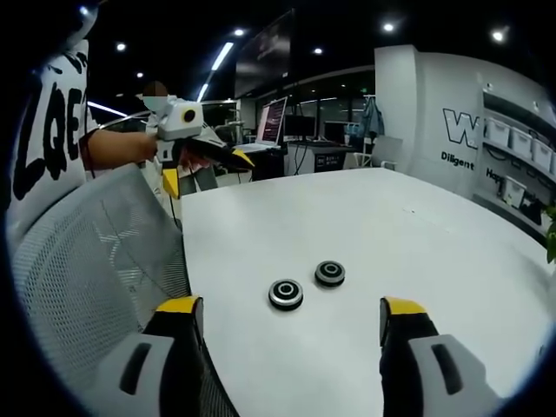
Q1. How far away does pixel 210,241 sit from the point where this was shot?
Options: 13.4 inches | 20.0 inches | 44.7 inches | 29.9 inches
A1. 13.4 inches

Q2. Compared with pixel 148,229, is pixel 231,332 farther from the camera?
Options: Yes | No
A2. No

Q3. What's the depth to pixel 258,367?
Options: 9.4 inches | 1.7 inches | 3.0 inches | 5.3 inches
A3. 5.3 inches

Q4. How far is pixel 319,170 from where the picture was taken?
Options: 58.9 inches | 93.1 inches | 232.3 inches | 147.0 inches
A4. 93.1 inches

